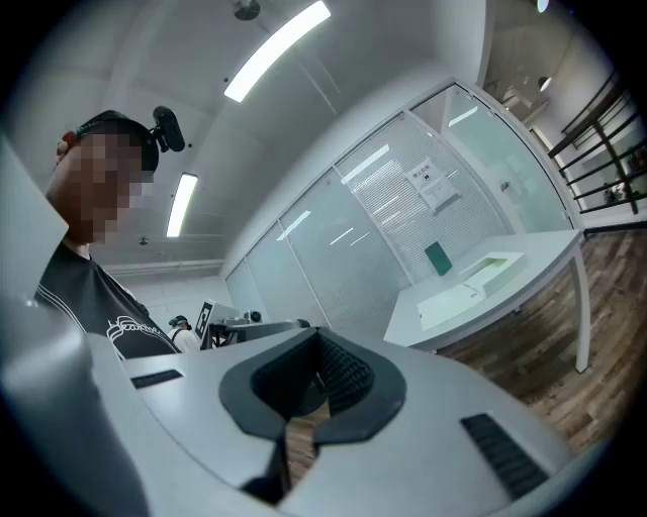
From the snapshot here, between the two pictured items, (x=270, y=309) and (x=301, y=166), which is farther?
(x=270, y=309)

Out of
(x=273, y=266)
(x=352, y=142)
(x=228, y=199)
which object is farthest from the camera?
(x=228, y=199)

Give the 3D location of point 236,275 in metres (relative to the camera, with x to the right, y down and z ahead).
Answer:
(-1.641, 0.371, 2.633)

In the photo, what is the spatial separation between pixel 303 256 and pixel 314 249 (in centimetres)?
18.1

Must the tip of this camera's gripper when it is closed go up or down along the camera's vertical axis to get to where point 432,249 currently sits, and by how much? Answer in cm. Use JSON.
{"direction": "up", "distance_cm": 9.6}

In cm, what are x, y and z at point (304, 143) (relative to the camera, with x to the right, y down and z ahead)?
(-25.0, -149.8, 177.5)

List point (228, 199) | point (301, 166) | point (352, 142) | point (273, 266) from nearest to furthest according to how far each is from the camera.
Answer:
point (352, 142), point (301, 166), point (273, 266), point (228, 199)

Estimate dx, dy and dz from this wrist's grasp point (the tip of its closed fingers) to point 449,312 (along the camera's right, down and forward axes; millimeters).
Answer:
(542, 190, 413)

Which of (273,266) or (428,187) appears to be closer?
(428,187)

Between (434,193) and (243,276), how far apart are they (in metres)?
2.916

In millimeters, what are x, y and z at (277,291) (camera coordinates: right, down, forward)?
(-655, 512, 2097)

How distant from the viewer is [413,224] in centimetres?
125.2

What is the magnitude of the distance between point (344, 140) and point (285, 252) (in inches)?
61.55

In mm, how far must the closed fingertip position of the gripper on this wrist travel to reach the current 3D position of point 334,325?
1757

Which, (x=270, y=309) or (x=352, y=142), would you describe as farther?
(x=270, y=309)

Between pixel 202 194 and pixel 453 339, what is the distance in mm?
3347

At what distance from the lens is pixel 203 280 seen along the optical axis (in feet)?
8.623

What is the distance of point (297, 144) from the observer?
1.827m

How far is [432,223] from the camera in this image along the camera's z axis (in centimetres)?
117.3

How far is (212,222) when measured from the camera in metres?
2.671

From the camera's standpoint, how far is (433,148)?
108.3cm

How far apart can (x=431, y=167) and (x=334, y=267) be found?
1388 millimetres

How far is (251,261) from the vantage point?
2369 millimetres

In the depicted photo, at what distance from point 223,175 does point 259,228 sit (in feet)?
3.662

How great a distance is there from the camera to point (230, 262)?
2682 mm

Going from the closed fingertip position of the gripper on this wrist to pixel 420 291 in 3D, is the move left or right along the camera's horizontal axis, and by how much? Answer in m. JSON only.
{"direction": "right", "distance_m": 0.714}

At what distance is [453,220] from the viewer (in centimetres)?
107.8
